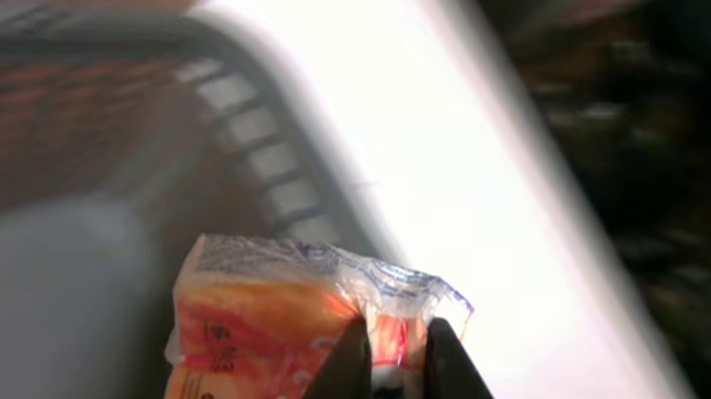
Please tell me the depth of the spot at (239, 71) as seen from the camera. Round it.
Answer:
approximately 0.37 m
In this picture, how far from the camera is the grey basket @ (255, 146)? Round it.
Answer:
approximately 0.40 m
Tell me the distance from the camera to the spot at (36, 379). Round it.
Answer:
approximately 0.39 m
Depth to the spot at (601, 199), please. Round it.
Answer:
approximately 2.43 m
